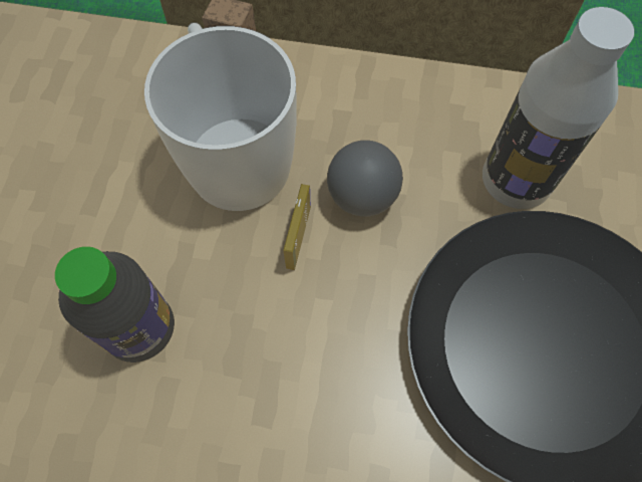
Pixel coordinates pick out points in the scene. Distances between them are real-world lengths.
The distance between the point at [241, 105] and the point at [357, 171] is 5 inches.
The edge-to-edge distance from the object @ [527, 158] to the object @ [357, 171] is 3 inches.
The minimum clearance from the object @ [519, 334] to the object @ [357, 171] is 2 inches.
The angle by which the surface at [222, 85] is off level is 85 degrees.
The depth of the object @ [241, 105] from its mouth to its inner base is 4 inches.
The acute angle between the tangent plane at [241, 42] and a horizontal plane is 89 degrees.
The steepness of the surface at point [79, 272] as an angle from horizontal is 0 degrees.
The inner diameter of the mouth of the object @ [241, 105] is 4 inches.
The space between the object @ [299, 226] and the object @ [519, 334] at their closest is 3 inches.
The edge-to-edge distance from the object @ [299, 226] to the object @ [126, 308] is 3 inches.
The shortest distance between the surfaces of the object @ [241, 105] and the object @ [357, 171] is 1 inch.
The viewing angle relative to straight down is 24 degrees.
